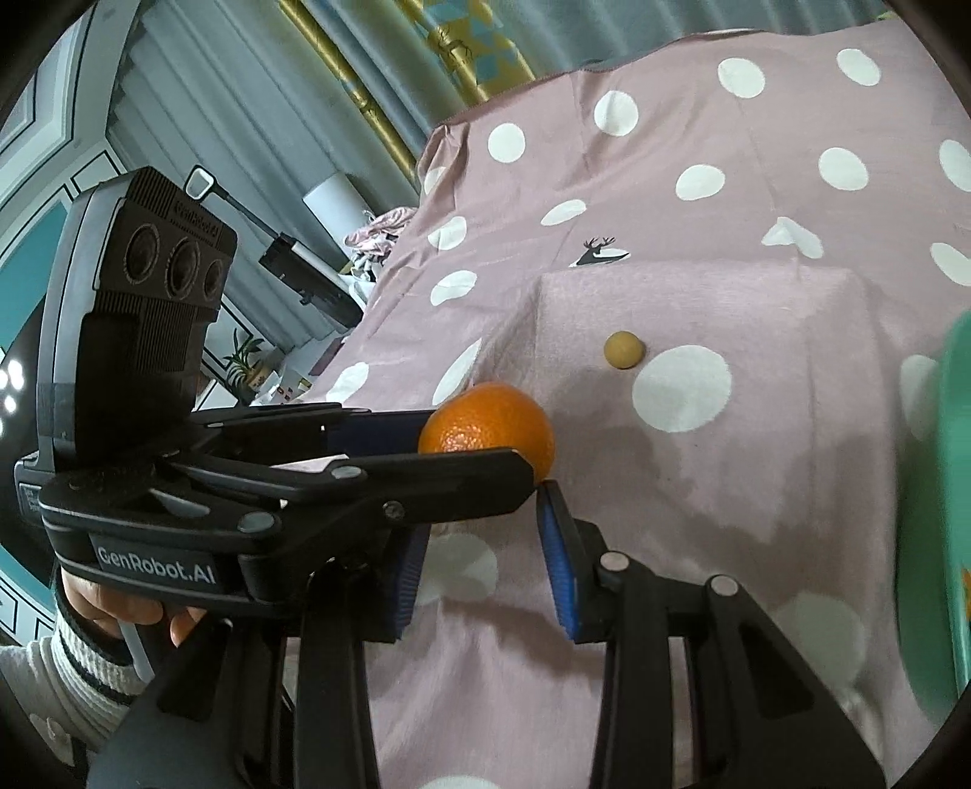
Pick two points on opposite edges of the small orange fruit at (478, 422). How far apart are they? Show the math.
Physical size ≈ 4.0 cm
Edges: (435, 411), (554, 442)
Size in the image = sqrt((554 - 435)^2 + (442 - 411)^2) = 123 px
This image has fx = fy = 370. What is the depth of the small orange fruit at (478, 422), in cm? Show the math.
Distance from the camera = focal length * physical size / size in the image = 370 * 4.0 / 123 = 12.0 cm
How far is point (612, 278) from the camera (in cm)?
28.6
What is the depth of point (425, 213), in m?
0.60
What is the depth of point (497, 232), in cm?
53.2
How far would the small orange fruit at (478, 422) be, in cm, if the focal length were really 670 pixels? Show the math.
Distance from the camera = focal length * physical size / size in the image = 670 * 4.0 / 123 = 21.8 cm
